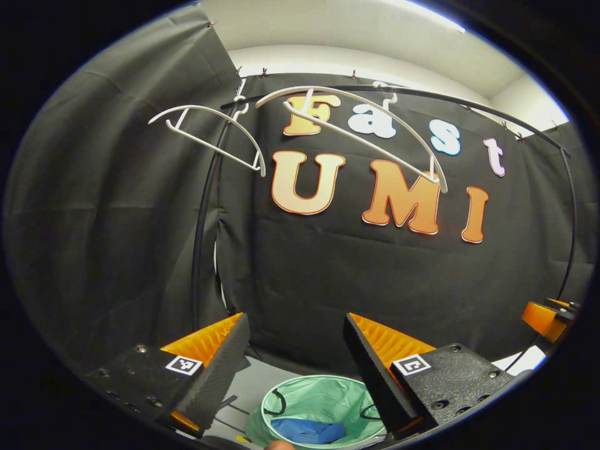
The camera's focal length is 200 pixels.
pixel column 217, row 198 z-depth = 34.7 inches.
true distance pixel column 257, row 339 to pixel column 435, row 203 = 46.1 inches.
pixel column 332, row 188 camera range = 32.5 inches.
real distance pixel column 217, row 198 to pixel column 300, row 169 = 16.4 inches.
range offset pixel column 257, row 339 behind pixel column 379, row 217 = 5.1 inches.
